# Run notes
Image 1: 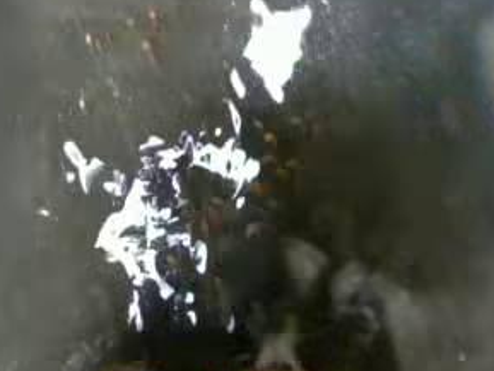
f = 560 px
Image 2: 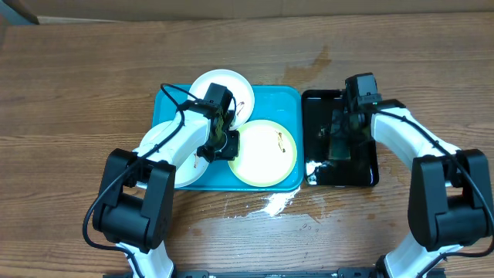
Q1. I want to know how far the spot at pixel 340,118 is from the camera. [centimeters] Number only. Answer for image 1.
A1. 9.4

